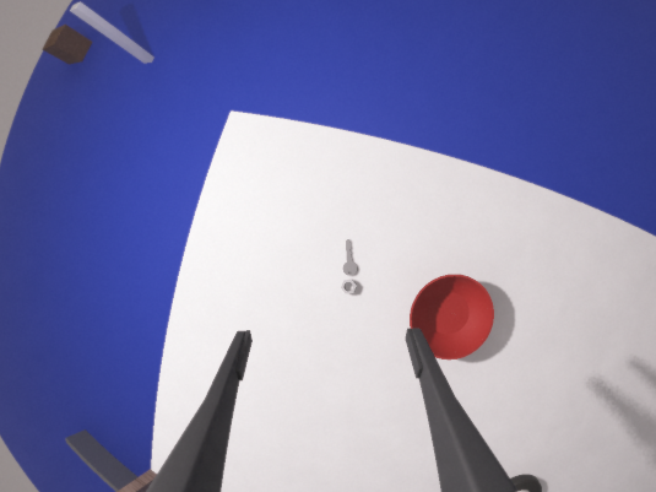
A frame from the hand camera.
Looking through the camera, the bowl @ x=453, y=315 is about forty centimetres away.
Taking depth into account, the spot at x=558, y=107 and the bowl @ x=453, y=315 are one hundred twenty-nine centimetres apart.
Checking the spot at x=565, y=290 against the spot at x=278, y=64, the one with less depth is the spot at x=565, y=290.
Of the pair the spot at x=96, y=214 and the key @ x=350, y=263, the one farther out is the spot at x=96, y=214.
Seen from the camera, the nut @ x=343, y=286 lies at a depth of forty-four centimetres.
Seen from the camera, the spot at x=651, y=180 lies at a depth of ninety-two centimetres.
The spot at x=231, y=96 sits one hundred forty-two centimetres from the camera.
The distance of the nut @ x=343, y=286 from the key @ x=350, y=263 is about three centimetres.
